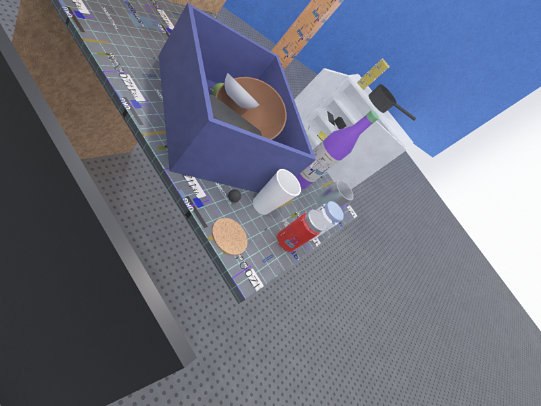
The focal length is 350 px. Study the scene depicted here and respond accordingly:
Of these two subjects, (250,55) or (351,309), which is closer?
(250,55)

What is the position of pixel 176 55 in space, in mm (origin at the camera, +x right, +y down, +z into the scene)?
(-229, -359, 850)

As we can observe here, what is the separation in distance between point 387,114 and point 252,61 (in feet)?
5.403

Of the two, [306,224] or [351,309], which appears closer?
[306,224]

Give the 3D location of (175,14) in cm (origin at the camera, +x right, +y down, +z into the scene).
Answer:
(-30.9, -61.3, 113.3)

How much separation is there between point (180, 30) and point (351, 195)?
0.653 meters

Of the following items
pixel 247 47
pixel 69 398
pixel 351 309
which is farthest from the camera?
pixel 351 309

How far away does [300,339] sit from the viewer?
1927mm

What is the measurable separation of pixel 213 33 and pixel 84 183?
0.648 metres

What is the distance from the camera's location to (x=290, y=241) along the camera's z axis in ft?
2.742

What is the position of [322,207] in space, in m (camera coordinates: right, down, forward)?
(0.134, 0.011, 0.890)

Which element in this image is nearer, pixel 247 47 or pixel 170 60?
pixel 170 60

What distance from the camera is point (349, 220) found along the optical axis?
1.148 m

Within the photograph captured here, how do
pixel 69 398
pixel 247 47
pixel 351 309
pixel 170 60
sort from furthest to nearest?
1. pixel 351 309
2. pixel 247 47
3. pixel 170 60
4. pixel 69 398

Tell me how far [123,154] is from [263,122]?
1.187 metres

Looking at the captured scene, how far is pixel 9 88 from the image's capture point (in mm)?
483

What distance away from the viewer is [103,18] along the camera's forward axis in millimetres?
894

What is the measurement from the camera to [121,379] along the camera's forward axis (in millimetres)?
512

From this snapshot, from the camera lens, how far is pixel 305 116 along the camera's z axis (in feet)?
8.265

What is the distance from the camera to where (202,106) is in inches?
27.24

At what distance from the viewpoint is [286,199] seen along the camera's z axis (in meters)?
0.829

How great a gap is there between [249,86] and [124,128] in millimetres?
978

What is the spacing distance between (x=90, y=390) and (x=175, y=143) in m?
0.492
